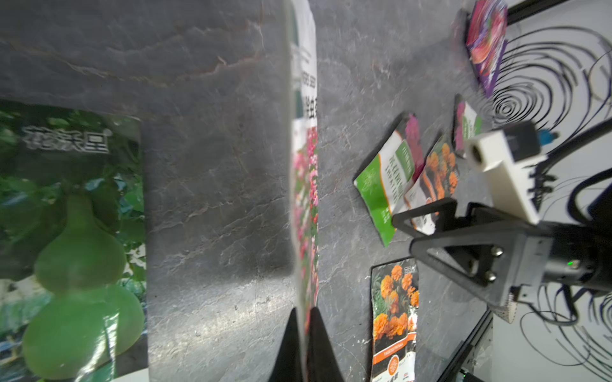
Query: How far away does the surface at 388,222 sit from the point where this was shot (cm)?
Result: 27.1
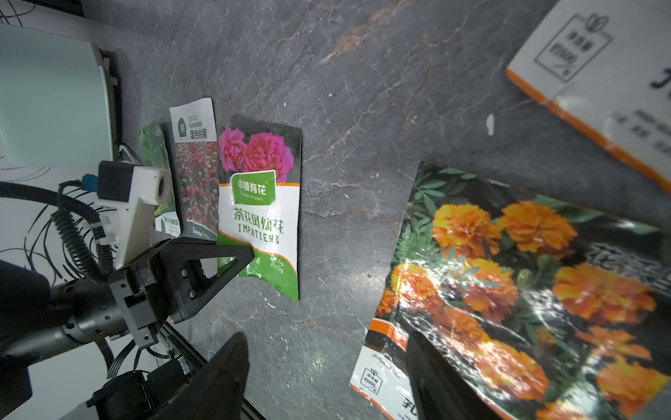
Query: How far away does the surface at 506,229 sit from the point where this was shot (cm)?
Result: 11.1
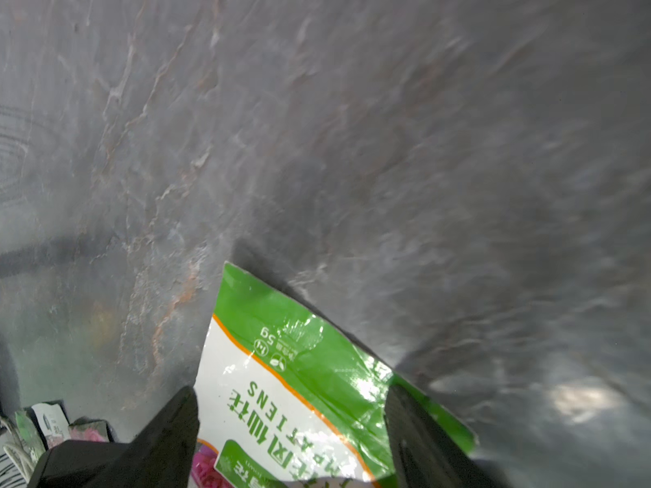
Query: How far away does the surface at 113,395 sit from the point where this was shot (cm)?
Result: 21.1
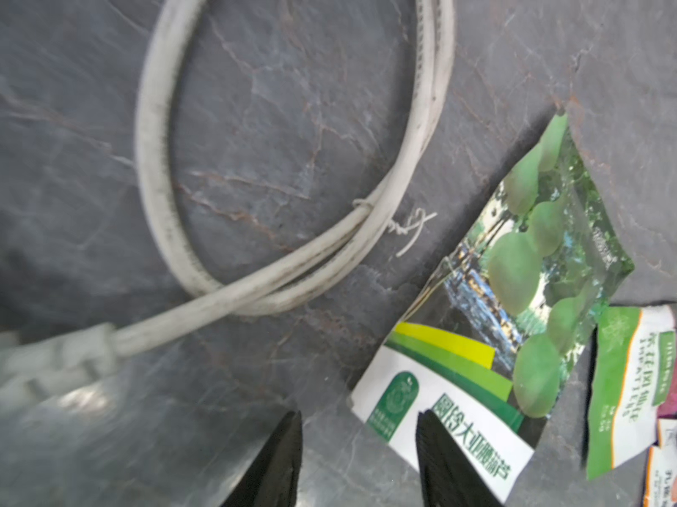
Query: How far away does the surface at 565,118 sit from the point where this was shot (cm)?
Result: 14.5
